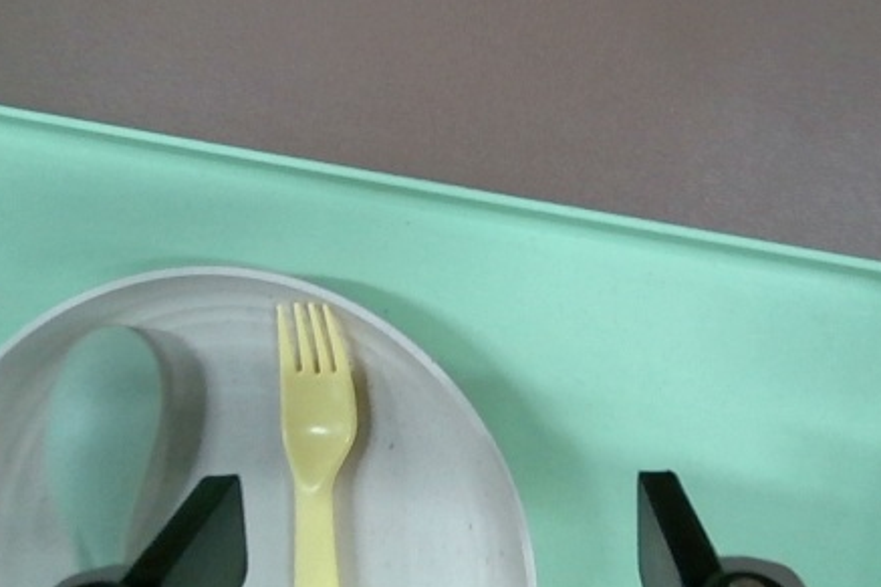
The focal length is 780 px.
If this photo were printed on thin paper and viewed through the back against a light, would the fork at column 319, row 402 appear to the left or right of the spoon at column 105, row 406?
Answer: left
If the robot kept only the right half of the image, would the spoon at column 105, row 406 still be visible?
Answer: no
